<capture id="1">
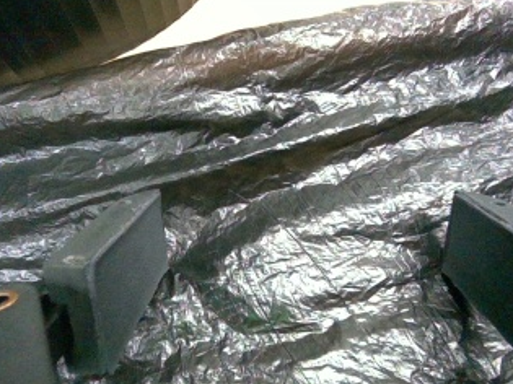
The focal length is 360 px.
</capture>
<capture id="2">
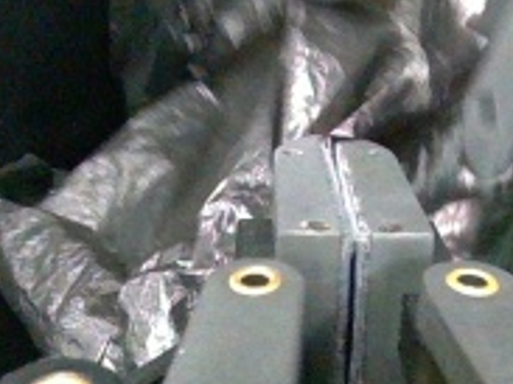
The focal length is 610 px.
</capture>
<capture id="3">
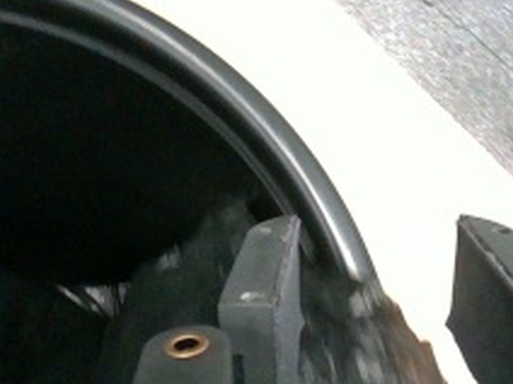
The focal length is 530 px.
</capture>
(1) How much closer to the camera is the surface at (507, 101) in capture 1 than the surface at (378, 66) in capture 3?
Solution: 0.345 meters.
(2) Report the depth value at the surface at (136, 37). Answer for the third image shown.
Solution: 0.141 meters.
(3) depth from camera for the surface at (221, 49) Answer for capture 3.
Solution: 0.469 meters.
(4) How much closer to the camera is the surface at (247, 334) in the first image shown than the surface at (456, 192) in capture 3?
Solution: 0.325 meters.
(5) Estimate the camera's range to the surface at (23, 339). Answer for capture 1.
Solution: 0.052 meters.
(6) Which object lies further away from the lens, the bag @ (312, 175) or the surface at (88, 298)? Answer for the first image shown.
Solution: The bag @ (312, 175).
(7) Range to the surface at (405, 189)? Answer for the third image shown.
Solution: 0.424 meters.
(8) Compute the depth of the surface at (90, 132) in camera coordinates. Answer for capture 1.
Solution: 0.126 meters.
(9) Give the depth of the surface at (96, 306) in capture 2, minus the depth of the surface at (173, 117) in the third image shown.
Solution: 0.025 meters.
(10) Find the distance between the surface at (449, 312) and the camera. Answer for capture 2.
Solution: 0.073 meters.
